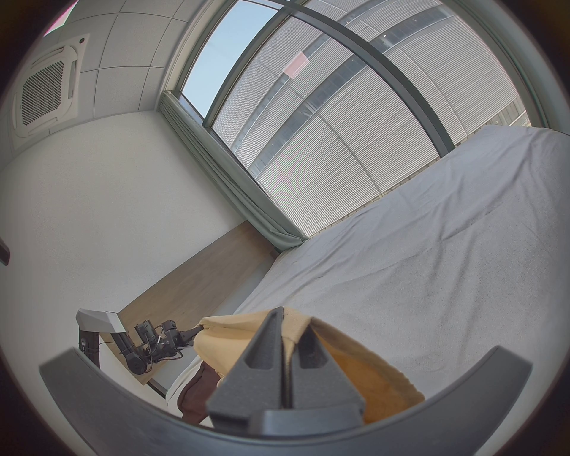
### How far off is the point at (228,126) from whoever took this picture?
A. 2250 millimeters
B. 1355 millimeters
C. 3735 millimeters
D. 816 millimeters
B

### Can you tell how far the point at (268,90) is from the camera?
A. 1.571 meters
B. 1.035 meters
B

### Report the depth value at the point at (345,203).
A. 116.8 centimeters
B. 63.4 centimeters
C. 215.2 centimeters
A

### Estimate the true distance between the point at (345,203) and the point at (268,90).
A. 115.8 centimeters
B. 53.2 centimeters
A

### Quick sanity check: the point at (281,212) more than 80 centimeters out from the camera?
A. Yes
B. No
A

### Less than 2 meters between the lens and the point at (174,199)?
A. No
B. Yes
B

